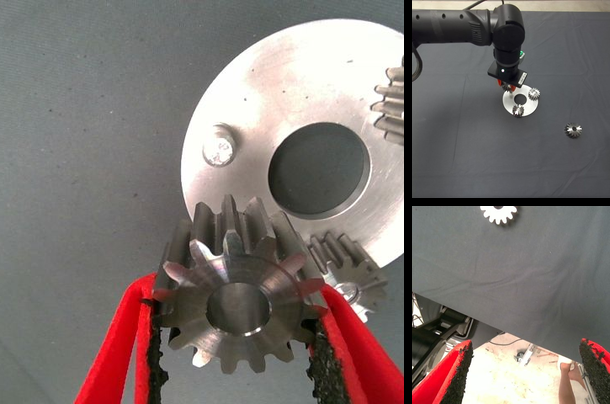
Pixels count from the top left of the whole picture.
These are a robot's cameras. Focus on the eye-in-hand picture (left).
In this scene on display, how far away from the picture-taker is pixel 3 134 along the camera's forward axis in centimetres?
17.2

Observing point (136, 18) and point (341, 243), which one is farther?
point (341, 243)

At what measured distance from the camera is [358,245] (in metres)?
0.177

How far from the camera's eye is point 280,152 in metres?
0.173

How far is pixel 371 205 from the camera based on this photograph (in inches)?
7.04

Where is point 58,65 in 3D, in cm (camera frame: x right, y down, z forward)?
(-7.1, -6.7, 16.1)

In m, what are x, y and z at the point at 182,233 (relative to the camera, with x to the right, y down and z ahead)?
(-0.005, 0.008, 0.088)

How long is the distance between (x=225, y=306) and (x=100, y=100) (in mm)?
129

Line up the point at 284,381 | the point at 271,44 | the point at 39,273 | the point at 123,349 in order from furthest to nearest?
the point at 284,381
the point at 39,273
the point at 271,44
the point at 123,349

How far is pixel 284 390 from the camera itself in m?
0.239

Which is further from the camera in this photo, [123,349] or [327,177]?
[327,177]

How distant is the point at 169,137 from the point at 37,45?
0.252 ft

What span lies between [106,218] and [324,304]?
0.141 metres

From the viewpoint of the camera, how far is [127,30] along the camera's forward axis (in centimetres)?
15.5

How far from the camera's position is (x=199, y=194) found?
0.581 feet

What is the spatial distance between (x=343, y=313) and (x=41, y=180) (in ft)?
0.543

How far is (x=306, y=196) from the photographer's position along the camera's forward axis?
0.597 feet

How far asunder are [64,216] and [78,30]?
98 millimetres

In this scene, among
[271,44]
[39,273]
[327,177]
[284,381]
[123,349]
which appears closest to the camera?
[123,349]

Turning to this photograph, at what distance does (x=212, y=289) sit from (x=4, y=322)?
0.205 m

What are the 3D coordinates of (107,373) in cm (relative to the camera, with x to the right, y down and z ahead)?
(-1.8, 3.3, 6.2)

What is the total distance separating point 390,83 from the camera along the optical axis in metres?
0.156
